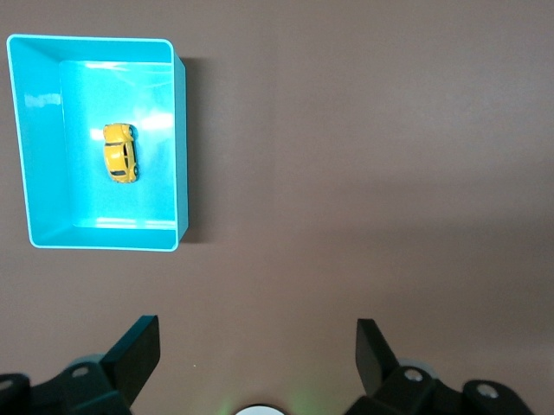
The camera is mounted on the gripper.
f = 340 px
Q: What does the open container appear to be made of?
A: Shiny plastic
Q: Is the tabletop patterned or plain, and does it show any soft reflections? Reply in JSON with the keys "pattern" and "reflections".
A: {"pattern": "plain", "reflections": true}
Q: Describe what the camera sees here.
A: A toy car sits inside an open, bright blue container on a plain brownish surface. Two black gripper fingers reach in from the bottom corners, and the edge of a round white object shows between them. The rest of the surface is empty.
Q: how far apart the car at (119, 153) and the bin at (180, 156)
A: Around 111 mm.
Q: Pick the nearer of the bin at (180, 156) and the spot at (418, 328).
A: The bin at (180, 156) is closer.
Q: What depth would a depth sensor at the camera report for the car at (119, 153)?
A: It's about 571 mm away.
